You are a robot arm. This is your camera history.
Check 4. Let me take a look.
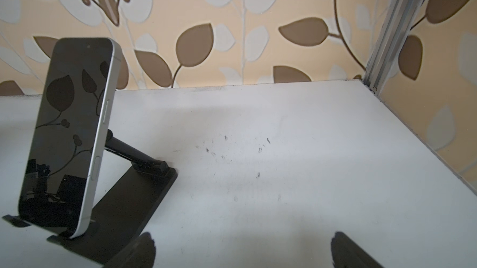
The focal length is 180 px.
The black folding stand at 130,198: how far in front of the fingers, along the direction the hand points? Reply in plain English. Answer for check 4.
The approach depth from the fingertips to the black folding stand at 130,198 is about 10.4 centimetres.
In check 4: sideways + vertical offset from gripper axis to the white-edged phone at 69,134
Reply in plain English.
To face the white-edged phone at 69,134 head-on, the hand should translate 14.0 centimetres to the left and 2.7 centimetres up.
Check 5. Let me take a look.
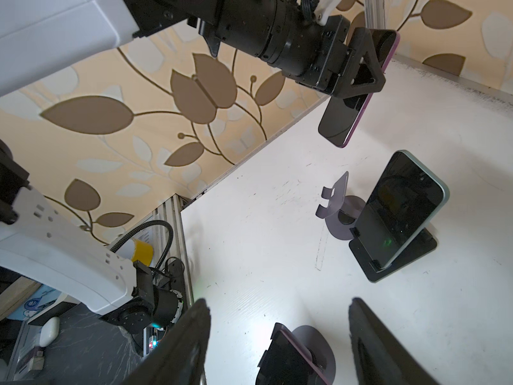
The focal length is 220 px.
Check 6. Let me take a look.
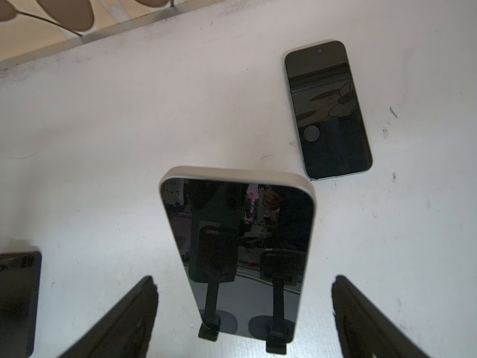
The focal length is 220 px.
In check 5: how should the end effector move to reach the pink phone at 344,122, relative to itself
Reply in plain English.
Relative to the jaws and in their own frame, the pink phone at 344,122 is 8.9 centimetres to the right, 3.0 centimetres up and 23.8 centimetres forward.
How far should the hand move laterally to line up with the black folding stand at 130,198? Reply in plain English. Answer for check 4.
Measured sideways from the fingers, the position of the black folding stand at 130,198 is 13.7 centimetres to the left.
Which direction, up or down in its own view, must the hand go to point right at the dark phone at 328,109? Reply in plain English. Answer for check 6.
To line up on the dark phone at 328,109, the camera view shows the gripper should go up.
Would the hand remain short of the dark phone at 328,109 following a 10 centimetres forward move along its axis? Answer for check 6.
yes
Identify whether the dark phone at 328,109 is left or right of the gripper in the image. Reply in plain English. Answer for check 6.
To center on the dark phone at 328,109, the arm must translate right.
